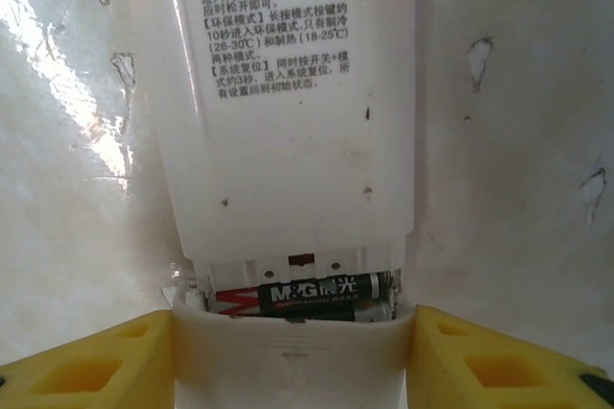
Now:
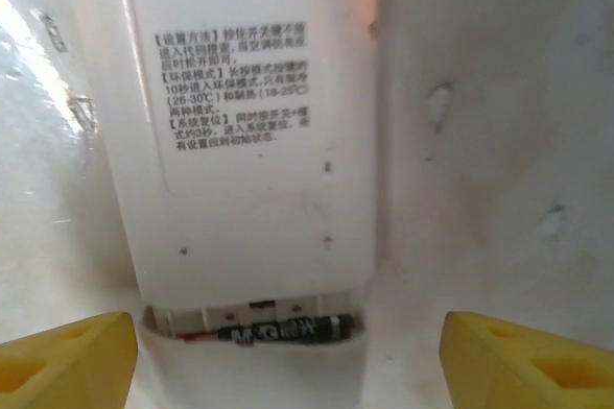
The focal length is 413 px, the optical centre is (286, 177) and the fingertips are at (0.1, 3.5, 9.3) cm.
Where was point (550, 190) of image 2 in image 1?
[593, 152]
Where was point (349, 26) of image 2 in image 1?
out of view
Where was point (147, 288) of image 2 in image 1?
[188, 241]
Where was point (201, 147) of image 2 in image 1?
[242, 95]
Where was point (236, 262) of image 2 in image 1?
[276, 214]
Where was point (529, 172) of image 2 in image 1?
[571, 133]
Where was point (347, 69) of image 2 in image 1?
[387, 12]
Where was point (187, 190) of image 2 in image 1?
[228, 139]
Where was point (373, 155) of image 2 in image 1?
[412, 105]
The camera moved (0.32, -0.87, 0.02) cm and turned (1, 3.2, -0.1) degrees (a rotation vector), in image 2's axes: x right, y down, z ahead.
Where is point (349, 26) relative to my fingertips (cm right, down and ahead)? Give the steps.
Match in image 1: out of view, so can't triangulate
Depth by eye: about 7.4 cm
Right of the camera = (x - centre x) * depth / focal length = (349 - 286) * 7.4 / 413 = 1.1 cm
Down from the camera = (y - centre y) * depth / focal length = (26 - 177) * 7.4 / 413 = -2.7 cm
From the fingertips = (right, down, depth) - fingertips = (1.1, -2.7, 7.4) - (0.1, 3.5, 9.3) = (1.0, -6.2, -1.9) cm
Would the fingertips close on that exact spot? no
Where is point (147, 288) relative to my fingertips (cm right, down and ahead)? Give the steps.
Match in image 1: (188, 241)
Lens distortion: small
Without the rotation = (188, 241) rotated by (-1, -3.2, 0.1) degrees = (163, 249)
Disparity in y = 249 - 288 = -39 px
Pixels from centre = 249 - 177 = 72 px
Depth = (focal length * move down - pixels from centre * move ahead) / disparity = (413 * (-0.87) - 72 * 0.02) / (-39) = (-359.31 - 1.44) / (-39) = -360.75 / (-39) = 9.2 cm
Right of the camera = (x - centre x) * depth / focal length = (147 - 286) * 9.2 / 413 = -3.1 cm
Down from the camera = (y - centre y) * depth / focal length = (288 - 177) * 9.2 / 413 = 2.5 cm
From the fingertips = (right, down, depth) - fingertips = (-3.1, 2.5, 9.2) - (0.1, 3.5, 9.3) = (-3.2, -1.0, -0.1) cm
Would the fingertips close on that exact spot? maybe
